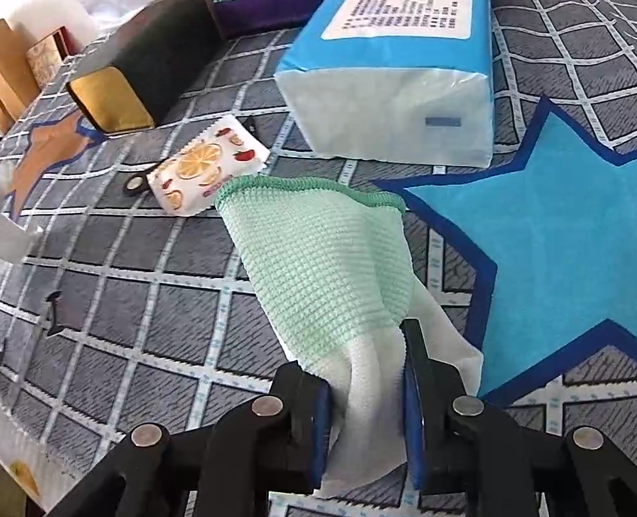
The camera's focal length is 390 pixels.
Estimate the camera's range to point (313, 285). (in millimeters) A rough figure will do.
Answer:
96 mm.
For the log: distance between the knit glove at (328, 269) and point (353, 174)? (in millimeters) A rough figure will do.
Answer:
94 mm.
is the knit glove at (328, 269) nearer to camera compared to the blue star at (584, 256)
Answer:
Yes.
